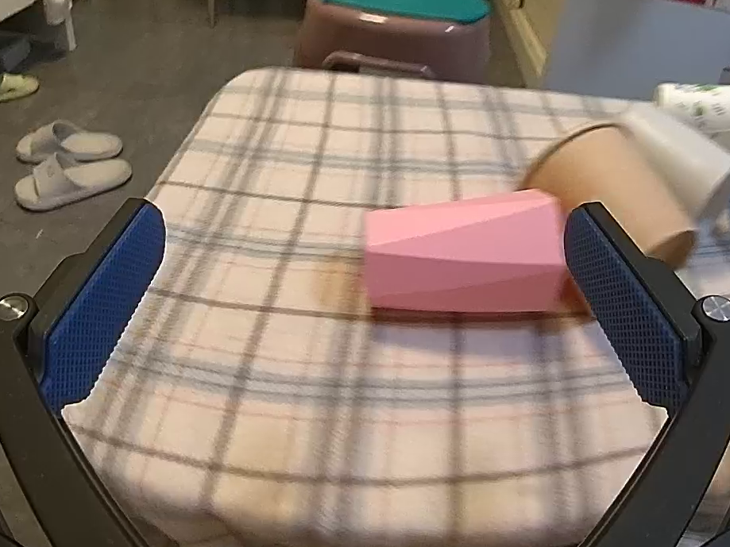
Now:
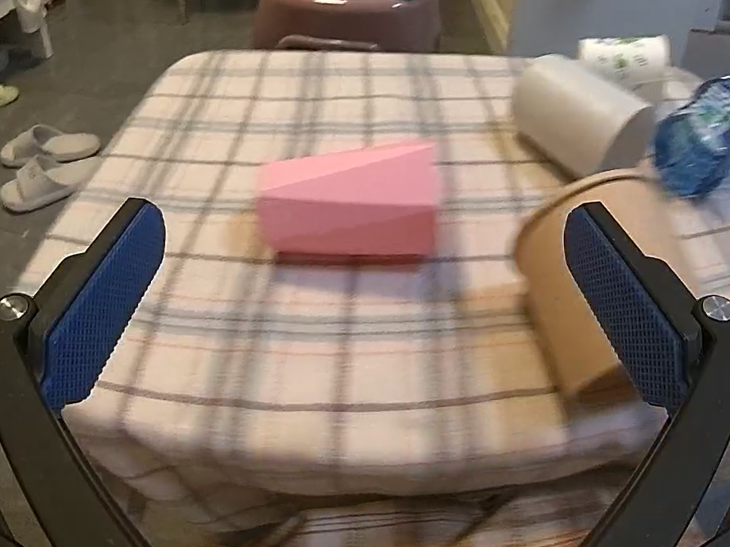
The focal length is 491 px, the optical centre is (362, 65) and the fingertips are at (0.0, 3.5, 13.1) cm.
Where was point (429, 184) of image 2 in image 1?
[551, 242]
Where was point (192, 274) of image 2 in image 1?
[279, 331]
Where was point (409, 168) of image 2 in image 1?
[531, 224]
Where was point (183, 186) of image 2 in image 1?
[256, 226]
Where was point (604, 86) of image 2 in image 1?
[696, 138]
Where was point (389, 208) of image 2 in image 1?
[517, 270]
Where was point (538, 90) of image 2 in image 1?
[633, 141]
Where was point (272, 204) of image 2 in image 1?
[369, 255]
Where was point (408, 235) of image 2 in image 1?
[527, 292]
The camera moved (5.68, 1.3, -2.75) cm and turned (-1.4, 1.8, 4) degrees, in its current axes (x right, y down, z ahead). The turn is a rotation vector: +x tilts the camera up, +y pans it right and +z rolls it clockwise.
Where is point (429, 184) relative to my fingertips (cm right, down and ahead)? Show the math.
In image 1: (551, 242)
Lens distortion: too large to triangulate
Depth by eye ≈ 24.4 cm
Right of the camera ≈ 3.4 cm
Down from the camera ≈ 6.1 cm
From the fingertips = (right, down, depth) − fingertips = (3.4, 6.1, 24.4) − (0.0, 3.5, 13.1) = (3.4, 2.6, 11.3) cm
Is that point where the fingertips would close? no
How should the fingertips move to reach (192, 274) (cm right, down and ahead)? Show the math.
In image 1: (279, 331)
Lens distortion: too large to triangulate
Depth by eye ≈ 25.0 cm
Right of the camera ≈ -9.7 cm
Down from the camera ≈ 11.9 cm
From the fingertips = (right, down, depth) − fingertips = (-9.7, 11.9, 25.0) − (0.0, 3.5, 13.1) = (-9.7, 8.4, 11.9) cm
Is that point where the fingertips would close? no
